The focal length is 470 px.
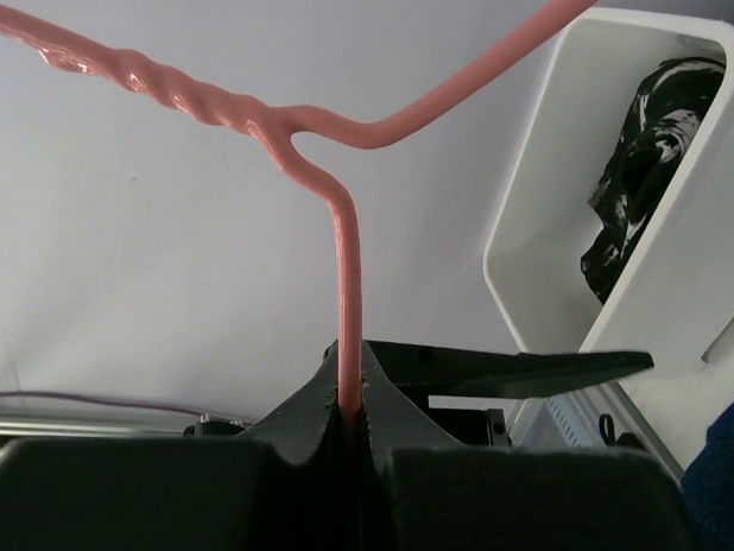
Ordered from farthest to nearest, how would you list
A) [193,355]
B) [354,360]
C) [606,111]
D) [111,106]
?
[193,355], [606,111], [111,106], [354,360]

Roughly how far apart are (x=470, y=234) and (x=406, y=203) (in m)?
0.108

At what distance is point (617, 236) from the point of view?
0.560m

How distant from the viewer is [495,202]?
2.095 feet

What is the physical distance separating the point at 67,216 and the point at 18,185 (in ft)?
0.200

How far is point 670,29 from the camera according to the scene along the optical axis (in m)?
0.364

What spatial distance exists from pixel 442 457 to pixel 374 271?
64.3 centimetres

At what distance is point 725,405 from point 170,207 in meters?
0.662

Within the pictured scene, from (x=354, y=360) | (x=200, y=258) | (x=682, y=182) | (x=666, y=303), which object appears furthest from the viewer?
(x=200, y=258)

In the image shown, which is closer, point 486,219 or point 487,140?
point 487,140

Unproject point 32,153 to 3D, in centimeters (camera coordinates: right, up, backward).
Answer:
(-39.4, 14.4, -54.0)

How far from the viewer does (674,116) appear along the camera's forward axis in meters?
0.360

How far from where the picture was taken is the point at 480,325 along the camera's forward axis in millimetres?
750

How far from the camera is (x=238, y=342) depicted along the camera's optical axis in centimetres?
71.8

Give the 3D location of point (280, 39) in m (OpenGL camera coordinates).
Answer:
(-0.094, 0.257, -0.505)

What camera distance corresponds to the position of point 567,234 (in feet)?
2.148

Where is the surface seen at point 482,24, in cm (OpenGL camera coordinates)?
(12.9, 28.1, -51.9)

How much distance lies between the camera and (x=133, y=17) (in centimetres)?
47.9

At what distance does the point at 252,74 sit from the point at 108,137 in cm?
18.7

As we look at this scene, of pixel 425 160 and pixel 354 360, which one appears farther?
pixel 425 160

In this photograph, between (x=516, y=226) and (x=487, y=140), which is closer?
(x=487, y=140)

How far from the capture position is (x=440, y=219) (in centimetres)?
64.3

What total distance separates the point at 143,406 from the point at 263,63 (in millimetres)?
581
